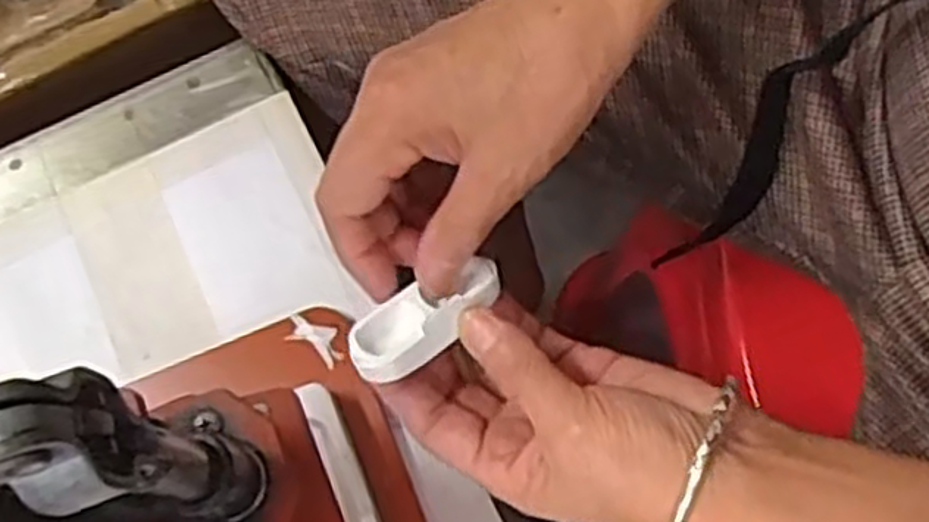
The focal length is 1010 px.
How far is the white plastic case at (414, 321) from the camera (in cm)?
37.6
